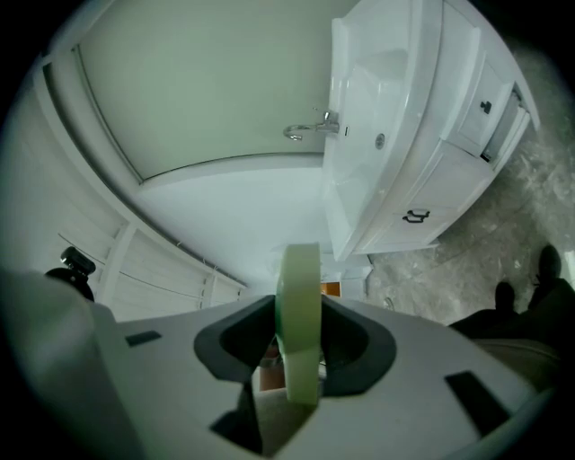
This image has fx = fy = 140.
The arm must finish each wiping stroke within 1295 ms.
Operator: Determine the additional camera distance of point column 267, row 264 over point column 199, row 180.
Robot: I'd say 970 millimeters.
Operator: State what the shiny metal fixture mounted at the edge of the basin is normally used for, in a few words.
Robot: Running water for washing
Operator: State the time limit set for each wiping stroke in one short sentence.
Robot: Each wiping stroke must finish within 1295 ms.
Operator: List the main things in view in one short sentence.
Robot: There is a white sink with a chrome faucet, a large mirror, a white cabinet with dark handles, a grey floor, a person's dark shoes, and a gripper with a pale green object between its fingers.
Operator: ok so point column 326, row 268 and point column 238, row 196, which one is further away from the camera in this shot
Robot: Probably point column 326, row 268.
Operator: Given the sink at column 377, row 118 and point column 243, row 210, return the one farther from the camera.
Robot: Point column 243, row 210 is further.
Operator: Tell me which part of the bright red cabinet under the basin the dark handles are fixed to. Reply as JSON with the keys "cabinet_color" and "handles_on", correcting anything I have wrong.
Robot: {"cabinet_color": "white, not bright red", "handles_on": "the fronts"}
